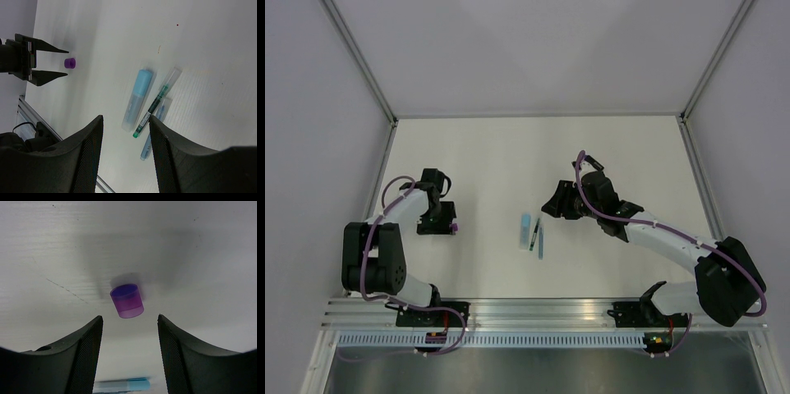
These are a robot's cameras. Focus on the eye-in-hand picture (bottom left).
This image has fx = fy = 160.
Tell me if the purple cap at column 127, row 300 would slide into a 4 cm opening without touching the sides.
Yes.

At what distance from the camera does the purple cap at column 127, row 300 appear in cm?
14.3 cm.

